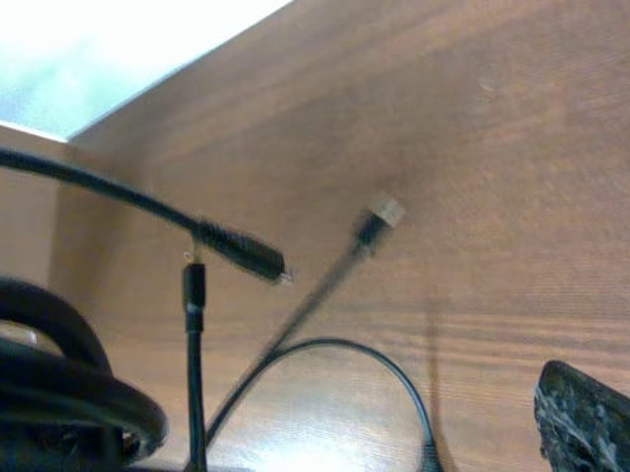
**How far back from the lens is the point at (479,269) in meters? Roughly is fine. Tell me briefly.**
0.32 metres, roughly.

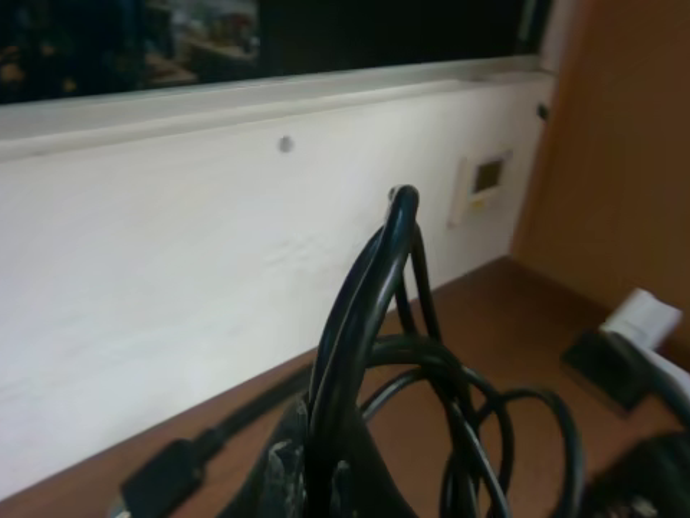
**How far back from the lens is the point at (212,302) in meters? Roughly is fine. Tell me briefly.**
0.55 metres, roughly.

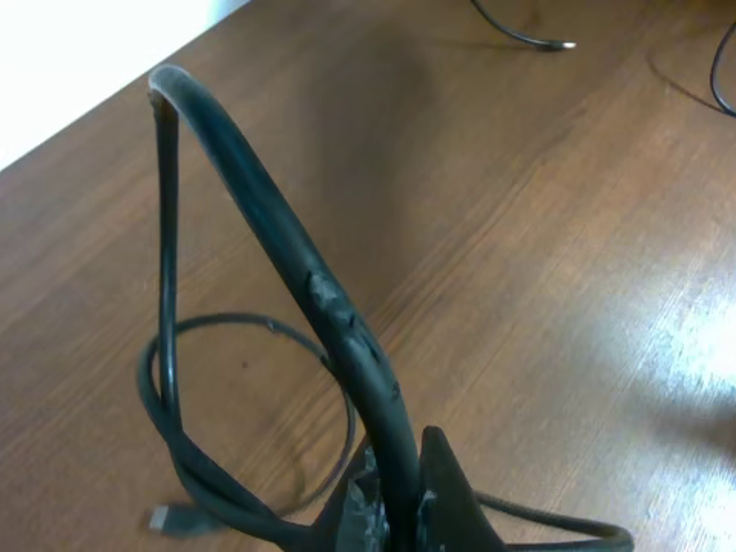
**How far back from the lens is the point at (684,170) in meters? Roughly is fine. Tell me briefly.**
0.51 metres, roughly.

